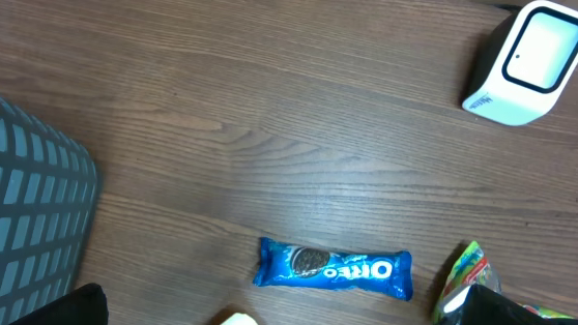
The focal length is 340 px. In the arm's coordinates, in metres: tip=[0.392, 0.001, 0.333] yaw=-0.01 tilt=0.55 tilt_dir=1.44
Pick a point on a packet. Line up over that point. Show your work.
Packet: pixel (296, 266)
Going straight down, the gripper lands at: (258, 233)
Offset right in the picture ≈ 0.044 m
Offset up in the picture ≈ -0.036 m
Picture right, in the arm's axes = (cos(yaw), sin(yaw)) = (cos(-0.01), sin(-0.01)) = (1.000, -0.010)
Picture up, in the arm's axes = (-sin(yaw), cos(yaw)) = (0.010, 1.000)
Move = offset right × picture right + offset up × picture up = 0.044 × (1.000, -0.010) + (-0.036) × (0.010, 1.000) = (0.044, -0.036) m
New position = tip + move = (0.392, 0.001) + (0.044, -0.036) = (0.436, -0.035) m
Length of the move = √(0.044² + (-0.036)²) = 0.057 m
Lined up before the move (within 0.02 m)? 0.057 ≥ 0.02, so no
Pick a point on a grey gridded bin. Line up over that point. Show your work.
Grey gridded bin: pixel (23, 183)
Going straight down, the gripper lands at: (258, 233)
Offset right in the picture ≈ -0.174 m
Offset up in the picture ≈ 0.045 m
Picture right, in the arm's axes = (cos(yaw), sin(yaw)) = (cos(-0.01), sin(-0.01)) = (1.000, -0.010)
Picture up, in the arm's axes = (-sin(yaw), cos(yaw)) = (0.010, 1.000)
Move = offset right × picture right + offset up × picture up = -0.174 × (1.000, -0.010) + 0.045 × (0.010, 1.000) = (-0.174, 0.047) m
New position = tip + move = (0.392, 0.001) + (-0.174, 0.047) = (0.218, 0.048) m
Length of the move = √((-0.174)² + 0.047²) = 0.180 m
Lined up before the move (within 0.02 m)? 0.180 ≥ 0.02, so no
